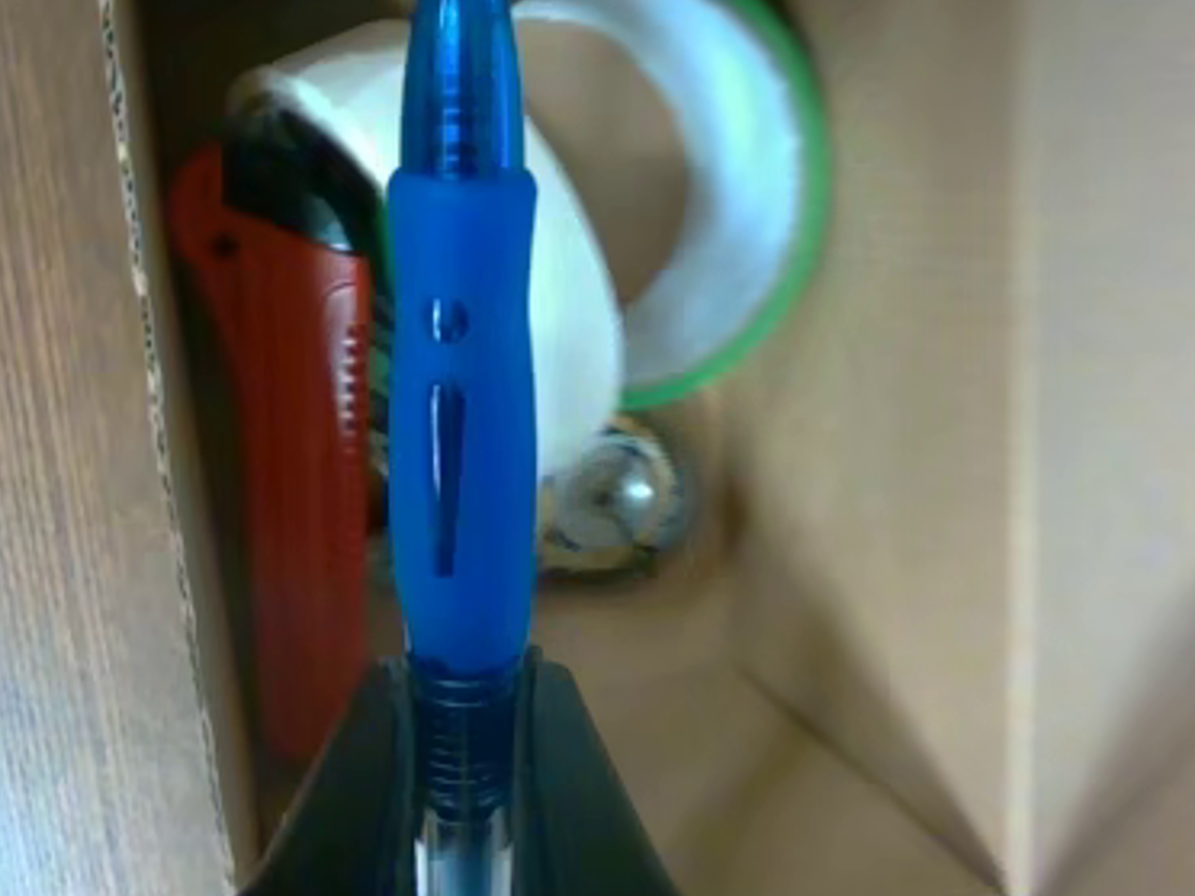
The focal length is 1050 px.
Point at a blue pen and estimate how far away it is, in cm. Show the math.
Location: (460, 194)
Edges: (390, 414), (531, 414)
Apparent size = 531 - 390 = 141 px
True size ~ 1.2 cm
Distance = focal length * true size / apparent size = 1050 * 1.2 / 141 = 8.9 cm
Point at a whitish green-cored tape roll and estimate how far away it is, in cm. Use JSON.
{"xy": [705, 33], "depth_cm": 21.9}
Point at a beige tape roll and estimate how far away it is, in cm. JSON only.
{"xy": [332, 81], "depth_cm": 16.6}
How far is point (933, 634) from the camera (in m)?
0.19
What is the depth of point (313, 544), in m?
0.21
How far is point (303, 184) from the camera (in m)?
0.19
